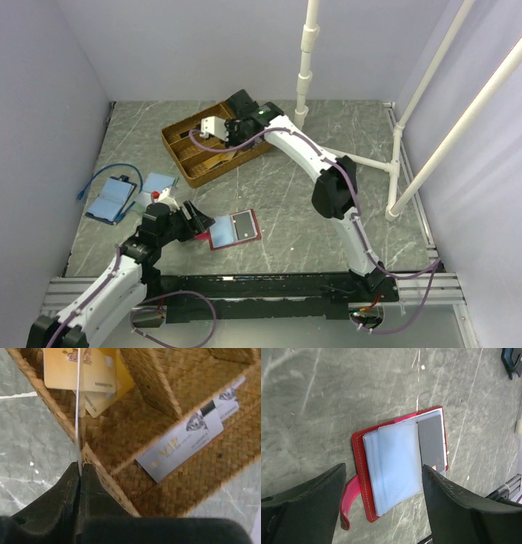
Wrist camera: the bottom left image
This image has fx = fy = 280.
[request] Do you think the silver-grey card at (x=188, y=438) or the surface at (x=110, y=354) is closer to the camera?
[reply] surface at (x=110, y=354)
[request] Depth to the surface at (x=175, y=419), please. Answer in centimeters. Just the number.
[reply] 25.1
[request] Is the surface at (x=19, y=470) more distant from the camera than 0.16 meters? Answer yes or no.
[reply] Yes.
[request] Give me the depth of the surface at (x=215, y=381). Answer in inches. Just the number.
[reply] 10.6
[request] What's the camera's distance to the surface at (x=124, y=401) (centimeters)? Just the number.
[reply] 28.1
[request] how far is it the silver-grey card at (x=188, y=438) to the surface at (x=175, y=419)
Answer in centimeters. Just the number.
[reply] 8.5
